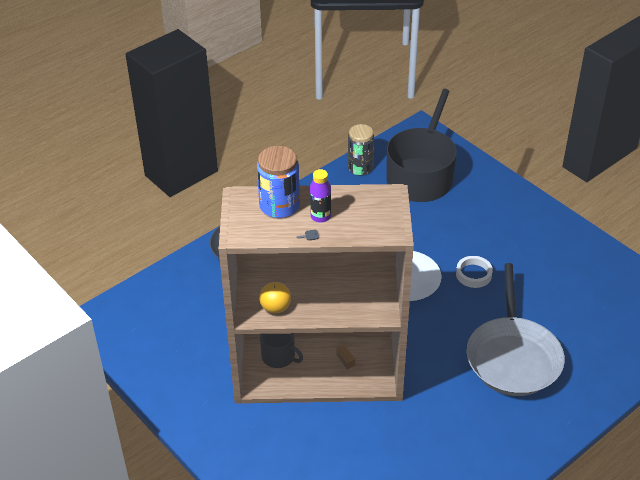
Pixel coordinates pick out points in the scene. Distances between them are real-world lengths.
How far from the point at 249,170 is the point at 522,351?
1758mm

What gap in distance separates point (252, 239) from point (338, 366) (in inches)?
21.80

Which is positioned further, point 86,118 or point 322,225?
point 86,118

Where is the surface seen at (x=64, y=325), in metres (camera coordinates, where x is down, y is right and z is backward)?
(0.169, -0.504, -2.187)

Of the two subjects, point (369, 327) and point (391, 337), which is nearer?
point (369, 327)

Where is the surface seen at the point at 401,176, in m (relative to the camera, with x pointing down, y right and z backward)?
(-0.181, 0.232, -3.150)

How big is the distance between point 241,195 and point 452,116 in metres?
2.217

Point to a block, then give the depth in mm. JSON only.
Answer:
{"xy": [345, 356], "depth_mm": 2738}

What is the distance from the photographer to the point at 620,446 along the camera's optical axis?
3.353 metres

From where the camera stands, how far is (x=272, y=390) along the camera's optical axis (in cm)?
269.8

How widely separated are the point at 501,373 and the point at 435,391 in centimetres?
17.5

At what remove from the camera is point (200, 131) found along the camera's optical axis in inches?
160.32

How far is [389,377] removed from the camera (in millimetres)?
2723

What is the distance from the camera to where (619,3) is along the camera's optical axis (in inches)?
199.57

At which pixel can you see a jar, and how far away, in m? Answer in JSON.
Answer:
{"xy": [278, 181], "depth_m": 2.299}

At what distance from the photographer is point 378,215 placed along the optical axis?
238.3 cm

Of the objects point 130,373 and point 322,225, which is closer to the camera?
point 322,225

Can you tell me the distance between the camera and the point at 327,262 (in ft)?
8.598

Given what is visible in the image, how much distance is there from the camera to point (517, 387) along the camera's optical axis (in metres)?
2.713
